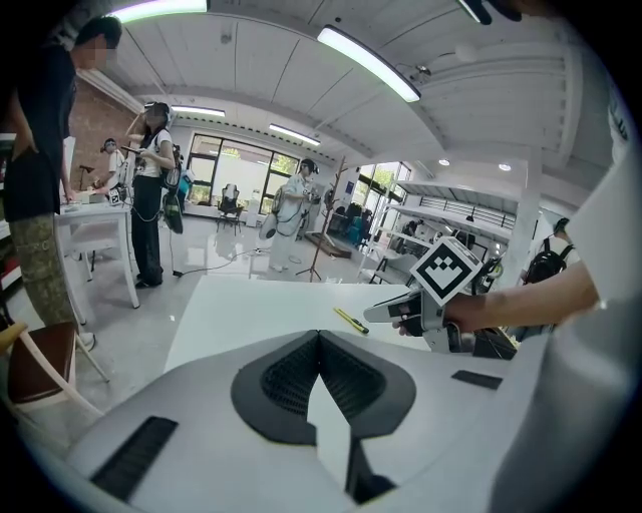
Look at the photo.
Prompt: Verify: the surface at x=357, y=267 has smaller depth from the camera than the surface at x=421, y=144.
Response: no

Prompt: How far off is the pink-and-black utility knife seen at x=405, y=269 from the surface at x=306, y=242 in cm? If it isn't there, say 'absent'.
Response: absent

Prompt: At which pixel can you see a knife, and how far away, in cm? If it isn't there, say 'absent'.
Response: x=352, y=321, 35 centimeters

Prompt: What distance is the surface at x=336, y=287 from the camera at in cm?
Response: 50 centimeters

